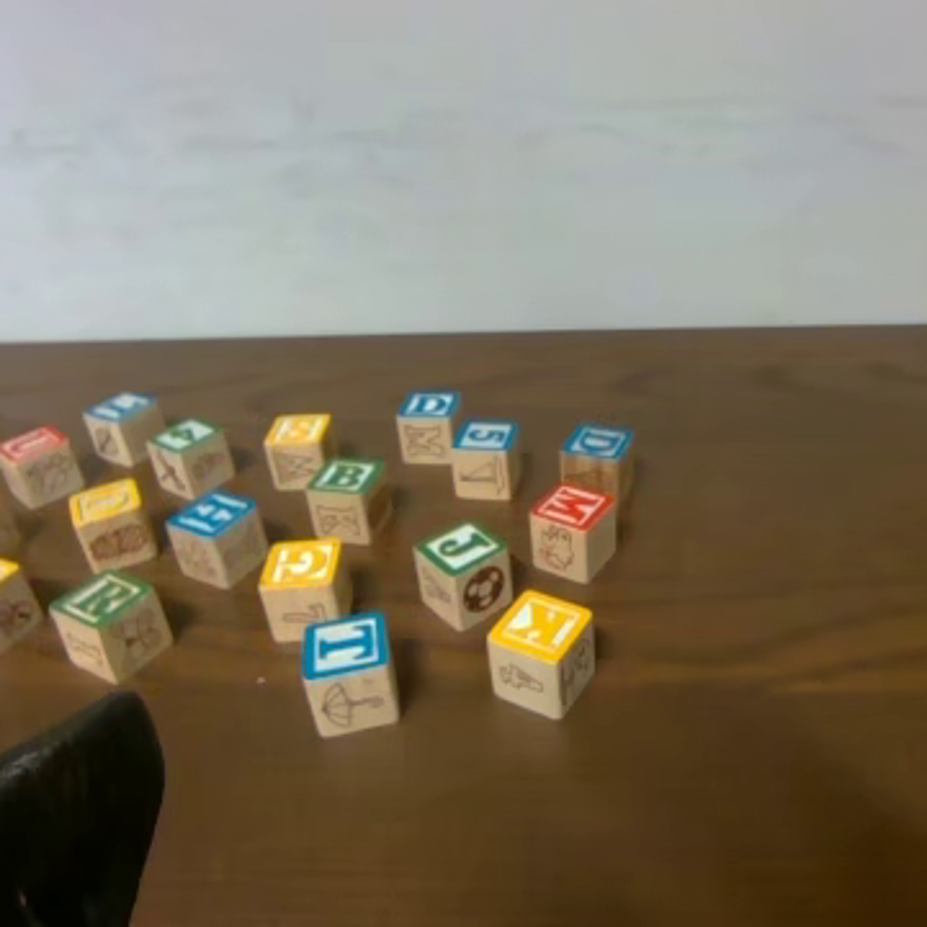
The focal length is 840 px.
How far off is the yellow cube from the hand's fingertips (cm)?
About 20.6 centimeters.
